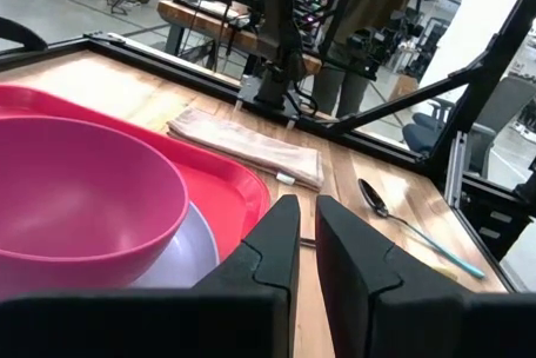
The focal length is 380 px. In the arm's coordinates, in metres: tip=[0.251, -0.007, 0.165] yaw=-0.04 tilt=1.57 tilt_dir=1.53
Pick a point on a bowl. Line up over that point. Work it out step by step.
Bowl: pixel (38, 205)
Going straight down, the gripper lands: below the image
Offset right in the image: about -0.150 m
Offset up in the image: about 0.154 m
Image right, in the arm's axes = (cos(yaw), sin(yaw)) = (cos(-0.04), sin(-0.04)) = (0.999, -0.040)
Image up, in the arm's axes = (-sin(yaw), cos(yaw)) = (0.040, 0.999)
Move = offset right * image right + offset up * image up = -0.150 * (0.999, -0.040) + 0.154 * (0.040, 0.999) = (-0.144, 0.160) m
New position = tip + move = (0.251, -0.007) + (-0.144, 0.160) = (0.107, 0.153) m
Distance to move = sqrt((-0.144)^2 + 0.160^2) = 0.215 m
Lined up before moving (within 0.02 m)? 0.215 >= 0.02, so no
